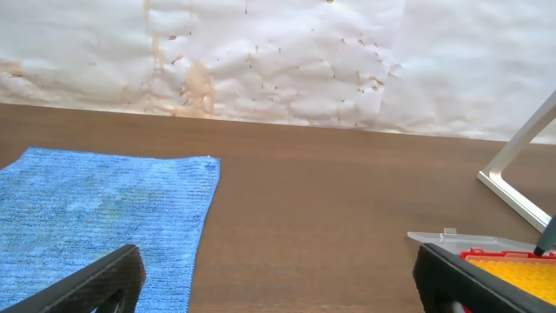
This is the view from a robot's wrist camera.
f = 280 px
- In this picture, how far from the camera is the spot at pixel column 228, row 70?
Options: 22.5 in | 13.0 in
- 22.5 in
- Taking 51 in as the threshold, is the spot at pixel column 303, row 137 beyond it from the camera?
Options: Yes | No
- No
- What's the z-distance of the spot at pixel column 390, row 29 from the camera?
Options: 21.6 in | 9.9 in | 4.6 in | 2.1 in
- 21.6 in
- What's nearer the camera in this picture, the spot at pixel column 438, row 297 or the spot at pixel column 119, row 145?
Options: the spot at pixel column 438, row 297 | the spot at pixel column 119, row 145
- the spot at pixel column 438, row 297
- What's the depth to the spot at pixel column 266, row 17?
Options: 20.9 in | 40.5 in
- 20.9 in
- What's the as-the-crow-flies distance from the spot at pixel column 119, row 145 to the spot at pixel column 303, row 137?
Options: 8.8 in | 13.4 in | 20.4 in
- 13.4 in
- In this picture, how far from the camera is the spot at pixel column 16, row 238?
Options: 32.2 in | 11.5 in | 19.3 in
- 11.5 in
